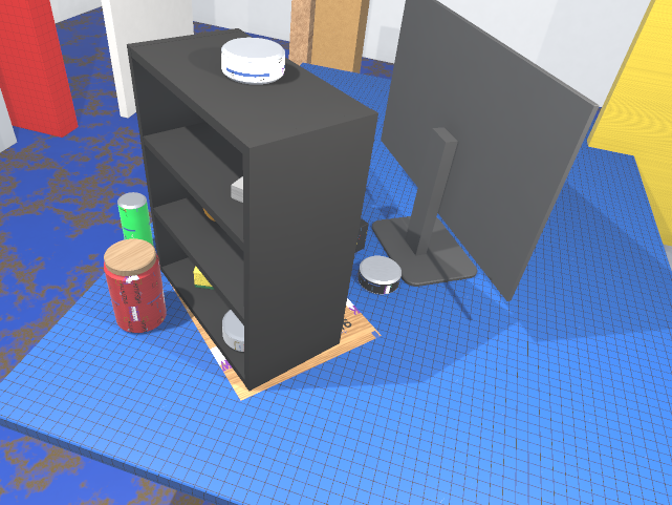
the monitor at (474, 148) z distance from camera (centimetres) ... 94.1
estimated depth of the jar at (135, 285) (centimetres) ... 83.8
Euclidean the can at (380, 274)–the monitor at (474, 148) (centimetres) ... 29.4
